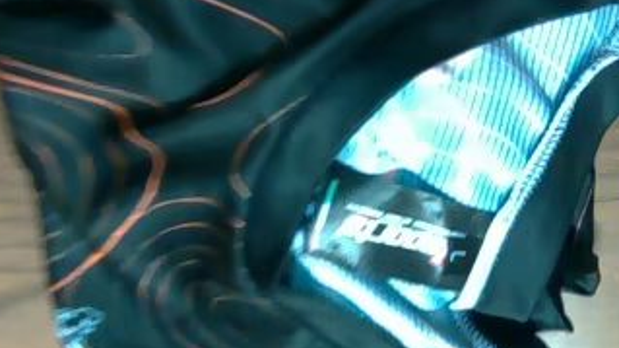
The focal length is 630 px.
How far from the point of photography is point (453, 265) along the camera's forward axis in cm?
18.9

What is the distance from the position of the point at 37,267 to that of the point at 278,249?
0.127 metres

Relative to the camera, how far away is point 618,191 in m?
0.221

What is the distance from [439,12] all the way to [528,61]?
2.8 cm

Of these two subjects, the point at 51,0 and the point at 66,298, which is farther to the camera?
the point at 66,298

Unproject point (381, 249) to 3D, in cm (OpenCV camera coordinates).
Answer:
(2.2, 2.3, 19.1)

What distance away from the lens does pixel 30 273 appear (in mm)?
275

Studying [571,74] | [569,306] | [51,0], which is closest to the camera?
[571,74]

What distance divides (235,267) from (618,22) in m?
0.139

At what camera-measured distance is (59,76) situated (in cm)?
20.6

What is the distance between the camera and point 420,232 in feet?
0.615

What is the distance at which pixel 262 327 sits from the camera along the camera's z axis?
225mm

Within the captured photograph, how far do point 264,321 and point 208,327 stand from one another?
0.021 m

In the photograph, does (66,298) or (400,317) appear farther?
(66,298)

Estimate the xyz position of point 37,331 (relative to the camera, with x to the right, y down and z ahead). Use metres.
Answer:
(-0.115, 0.068, 0.283)

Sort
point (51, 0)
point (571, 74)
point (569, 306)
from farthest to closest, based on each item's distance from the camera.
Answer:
point (569, 306)
point (51, 0)
point (571, 74)

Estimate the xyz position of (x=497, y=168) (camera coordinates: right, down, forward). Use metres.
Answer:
(0.055, -0.002, 0.178)

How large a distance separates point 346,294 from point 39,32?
122mm

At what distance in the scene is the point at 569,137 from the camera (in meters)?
0.173

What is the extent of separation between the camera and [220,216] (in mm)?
209

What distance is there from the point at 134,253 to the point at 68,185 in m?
0.031

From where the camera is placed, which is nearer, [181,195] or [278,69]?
[278,69]

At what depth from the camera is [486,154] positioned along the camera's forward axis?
0.177 meters
